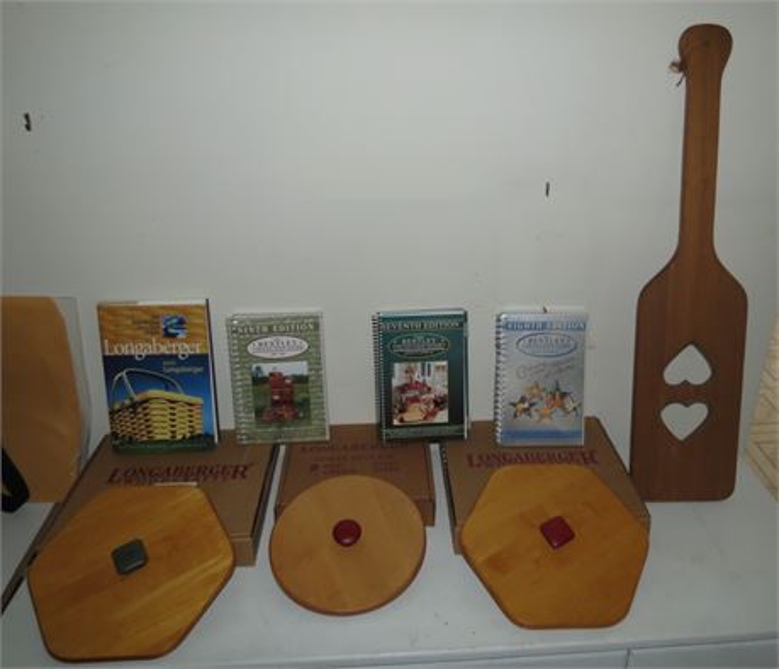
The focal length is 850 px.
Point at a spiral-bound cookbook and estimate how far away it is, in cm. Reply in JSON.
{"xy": [540, 377], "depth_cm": 136.0}
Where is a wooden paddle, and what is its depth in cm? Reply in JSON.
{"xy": [691, 311], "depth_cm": 130.3}
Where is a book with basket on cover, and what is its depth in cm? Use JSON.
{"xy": [158, 374], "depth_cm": 134.8}
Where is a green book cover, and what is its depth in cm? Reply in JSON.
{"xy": [421, 374], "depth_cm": 135.9}
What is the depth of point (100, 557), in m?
1.16
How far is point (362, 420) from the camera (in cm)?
145.2
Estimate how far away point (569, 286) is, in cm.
135.7
